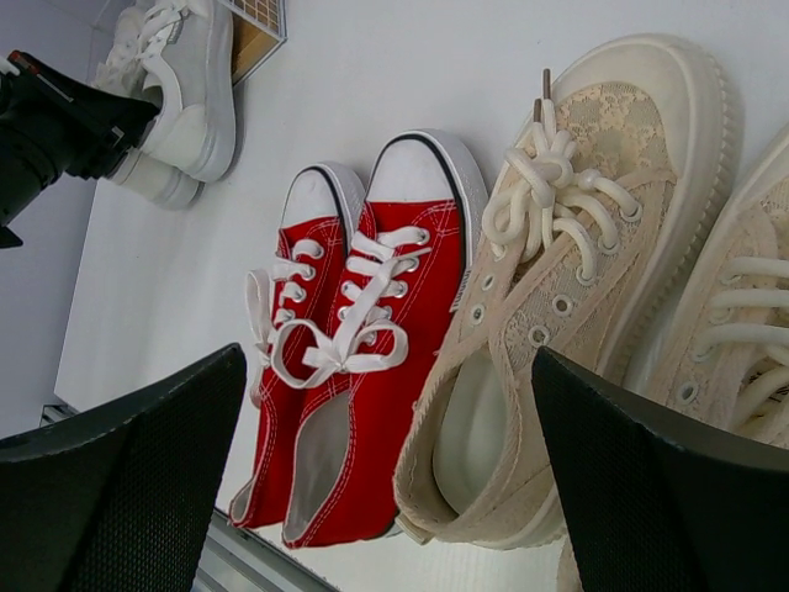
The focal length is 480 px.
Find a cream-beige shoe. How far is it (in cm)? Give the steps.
Location: (612, 190)
Edges: (436, 537), (682, 41)
Size in the image = sqrt((682 - 436)**2 + (537 - 41)**2) = 554 px
Real size ~ 22.2 cm
Depth = focal length * real size / size in the image = 480 * 22.2 / 554 = 19.2 cm
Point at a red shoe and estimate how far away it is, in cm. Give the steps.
Location: (414, 241)
Edges: (302, 545), (425, 131)
Size in the image = sqrt((425 - 302)**2 + (545 - 131)**2) = 432 px
Real size ~ 23.6 cm
Depth = focal length * real size / size in the image = 480 * 23.6 / 432 = 26.2 cm
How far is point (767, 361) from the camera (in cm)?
14.7
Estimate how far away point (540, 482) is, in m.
0.192
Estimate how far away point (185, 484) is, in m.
0.112
